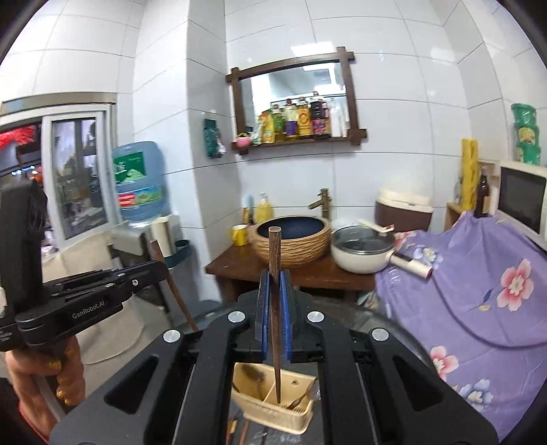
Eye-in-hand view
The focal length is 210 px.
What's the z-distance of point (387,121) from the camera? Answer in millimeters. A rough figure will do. 909 mm
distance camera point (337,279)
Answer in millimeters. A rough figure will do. 779 mm
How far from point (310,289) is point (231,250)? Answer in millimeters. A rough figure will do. 533 mm
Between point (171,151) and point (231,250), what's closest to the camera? Point (171,151)
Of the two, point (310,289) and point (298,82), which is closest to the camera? Point (310,289)
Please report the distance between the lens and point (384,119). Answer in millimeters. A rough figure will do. 913 mm
